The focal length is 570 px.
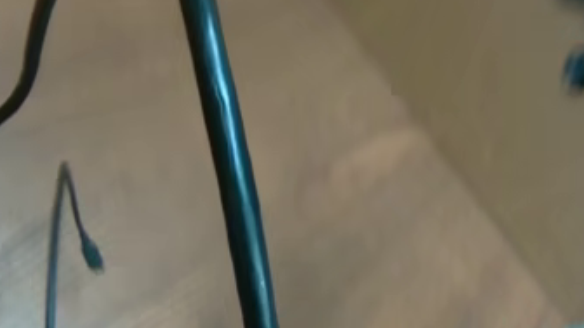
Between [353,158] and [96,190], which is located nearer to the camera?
[96,190]

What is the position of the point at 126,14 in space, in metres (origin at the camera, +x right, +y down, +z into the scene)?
(-0.201, -0.181, 0.687)

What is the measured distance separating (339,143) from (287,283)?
24.4 cm

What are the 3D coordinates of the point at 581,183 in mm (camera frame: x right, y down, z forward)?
(420, 28, 823)

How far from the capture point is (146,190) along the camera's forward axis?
1.938ft

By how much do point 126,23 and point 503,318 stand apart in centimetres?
66.3

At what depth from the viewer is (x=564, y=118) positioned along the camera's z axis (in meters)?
0.804

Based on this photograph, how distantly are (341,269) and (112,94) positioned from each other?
0.338 metres

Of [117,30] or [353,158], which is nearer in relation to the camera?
[117,30]

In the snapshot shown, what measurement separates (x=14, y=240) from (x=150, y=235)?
0.417 feet

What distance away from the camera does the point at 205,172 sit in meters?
0.644

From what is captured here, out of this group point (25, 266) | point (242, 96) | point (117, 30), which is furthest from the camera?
point (242, 96)

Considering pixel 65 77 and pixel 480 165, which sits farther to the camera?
pixel 480 165

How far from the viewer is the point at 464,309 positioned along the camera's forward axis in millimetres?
785

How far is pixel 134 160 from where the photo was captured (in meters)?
0.598

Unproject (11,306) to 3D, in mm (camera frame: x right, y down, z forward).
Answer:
(-236, 120, 464)

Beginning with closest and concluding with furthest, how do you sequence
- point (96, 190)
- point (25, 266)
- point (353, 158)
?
point (25, 266) < point (96, 190) < point (353, 158)

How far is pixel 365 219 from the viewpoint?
2.485ft

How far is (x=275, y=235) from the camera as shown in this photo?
657mm

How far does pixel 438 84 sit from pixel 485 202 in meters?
0.208

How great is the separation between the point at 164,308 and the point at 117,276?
54mm

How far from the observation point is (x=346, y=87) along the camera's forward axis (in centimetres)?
87.2

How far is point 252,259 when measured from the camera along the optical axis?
0.089 metres
